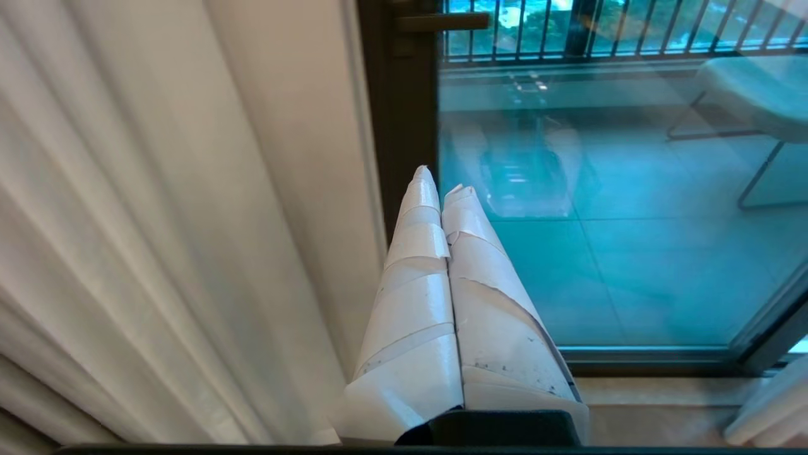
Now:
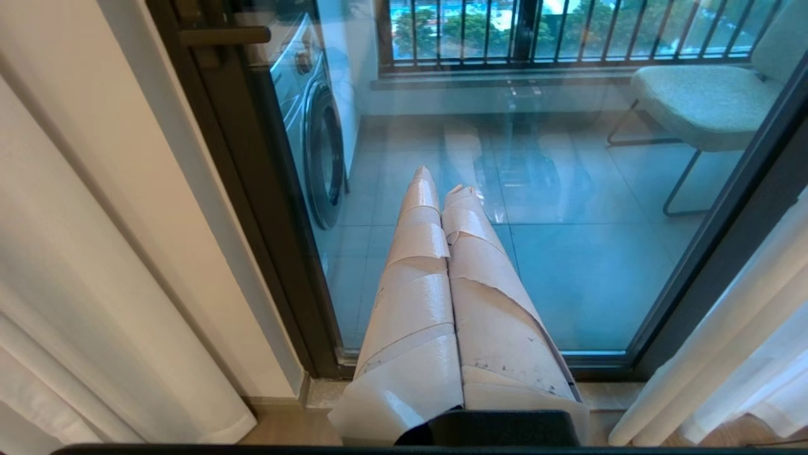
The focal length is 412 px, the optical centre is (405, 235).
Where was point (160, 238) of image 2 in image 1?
[208, 194]
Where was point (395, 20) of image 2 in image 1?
out of view
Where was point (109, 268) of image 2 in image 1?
[149, 232]
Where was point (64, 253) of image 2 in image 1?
[94, 208]
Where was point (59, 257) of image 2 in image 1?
[88, 214]
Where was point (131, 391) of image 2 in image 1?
[168, 393]
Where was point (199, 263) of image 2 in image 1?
[253, 226]
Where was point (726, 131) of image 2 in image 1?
out of view
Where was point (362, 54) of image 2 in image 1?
out of view
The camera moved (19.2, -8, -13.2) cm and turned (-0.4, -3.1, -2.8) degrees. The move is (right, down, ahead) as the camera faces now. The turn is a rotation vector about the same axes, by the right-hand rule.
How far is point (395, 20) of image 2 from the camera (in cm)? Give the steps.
Same point in image 1: out of view, so can't triangulate
Estimated depth ≈ 58.9 cm
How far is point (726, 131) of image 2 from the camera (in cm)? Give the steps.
Same point in image 1: out of view, so can't triangulate
Estimated depth ≈ 68.2 cm
